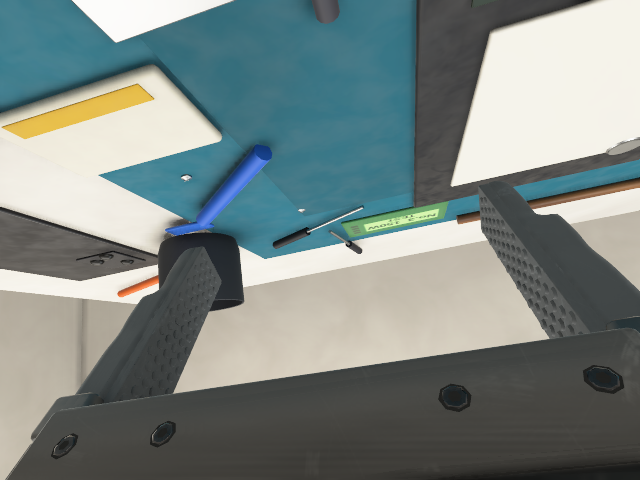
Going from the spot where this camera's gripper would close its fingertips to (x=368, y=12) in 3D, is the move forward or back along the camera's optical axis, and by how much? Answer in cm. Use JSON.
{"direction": "forward", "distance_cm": 13.7}

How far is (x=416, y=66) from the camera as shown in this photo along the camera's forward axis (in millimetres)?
352

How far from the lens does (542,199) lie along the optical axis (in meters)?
0.829

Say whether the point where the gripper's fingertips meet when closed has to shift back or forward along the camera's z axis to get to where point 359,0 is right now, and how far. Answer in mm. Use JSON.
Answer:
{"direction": "forward", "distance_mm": 125}

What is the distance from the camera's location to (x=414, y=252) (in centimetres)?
126.2

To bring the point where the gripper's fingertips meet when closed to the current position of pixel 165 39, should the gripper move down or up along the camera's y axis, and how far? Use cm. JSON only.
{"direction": "up", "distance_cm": 15.1}

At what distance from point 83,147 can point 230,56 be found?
192mm

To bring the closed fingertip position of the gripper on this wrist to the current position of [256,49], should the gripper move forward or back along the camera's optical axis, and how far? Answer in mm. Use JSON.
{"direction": "forward", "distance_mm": 155}

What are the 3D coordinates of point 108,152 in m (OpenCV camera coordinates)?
(-0.225, -0.093, 0.402)

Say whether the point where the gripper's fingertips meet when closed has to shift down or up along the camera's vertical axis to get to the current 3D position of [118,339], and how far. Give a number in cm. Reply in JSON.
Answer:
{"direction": "down", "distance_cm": 3.2}

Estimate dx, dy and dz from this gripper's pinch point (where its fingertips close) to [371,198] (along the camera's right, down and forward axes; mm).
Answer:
(85, -73, 522)

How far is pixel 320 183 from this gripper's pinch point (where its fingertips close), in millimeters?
436

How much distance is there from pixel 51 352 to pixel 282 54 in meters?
2.295

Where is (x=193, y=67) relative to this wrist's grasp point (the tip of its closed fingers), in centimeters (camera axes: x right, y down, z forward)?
(-11.4, -14.4, 16.4)

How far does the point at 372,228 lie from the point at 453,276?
3.603ft

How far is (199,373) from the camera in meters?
1.975

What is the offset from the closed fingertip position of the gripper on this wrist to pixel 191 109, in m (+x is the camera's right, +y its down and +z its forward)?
(-0.129, -0.123, 0.203)

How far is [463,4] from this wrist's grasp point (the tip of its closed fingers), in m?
0.245

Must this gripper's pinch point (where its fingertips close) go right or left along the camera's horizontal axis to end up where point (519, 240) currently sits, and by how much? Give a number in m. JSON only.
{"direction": "right", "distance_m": 0.049}

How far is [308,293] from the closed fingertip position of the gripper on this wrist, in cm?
180.9
